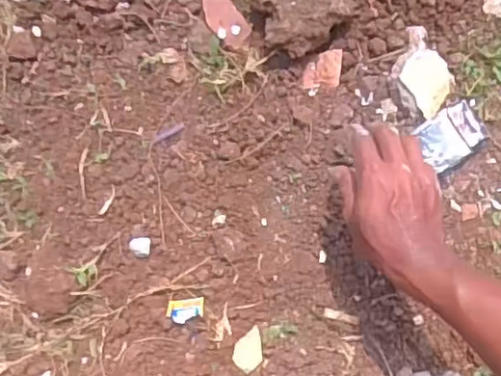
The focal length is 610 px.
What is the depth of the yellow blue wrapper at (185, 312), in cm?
61.6
